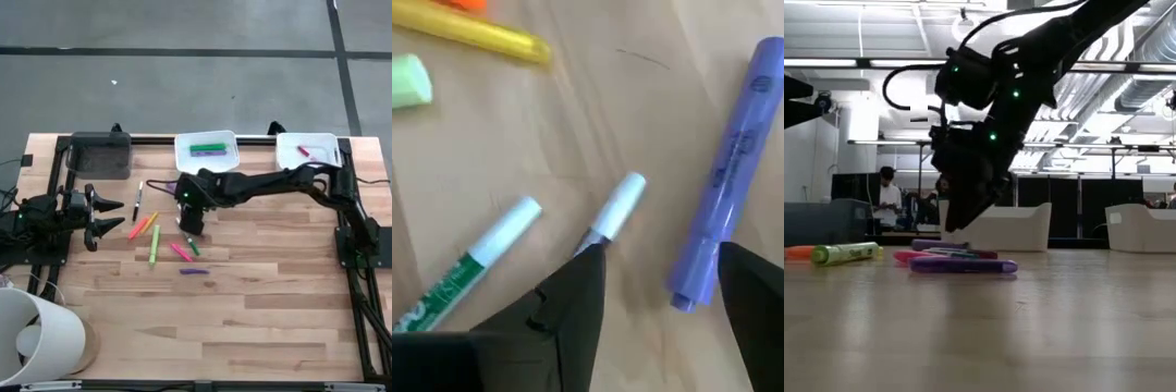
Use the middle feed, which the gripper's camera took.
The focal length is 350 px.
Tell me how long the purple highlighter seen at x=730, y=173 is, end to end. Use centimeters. 12.4 cm
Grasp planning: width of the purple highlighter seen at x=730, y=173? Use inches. 0.7 in
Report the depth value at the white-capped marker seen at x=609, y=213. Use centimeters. 14.2 cm
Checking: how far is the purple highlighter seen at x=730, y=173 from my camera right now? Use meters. 0.143 m
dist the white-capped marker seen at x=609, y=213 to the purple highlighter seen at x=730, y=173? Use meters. 0.051 m
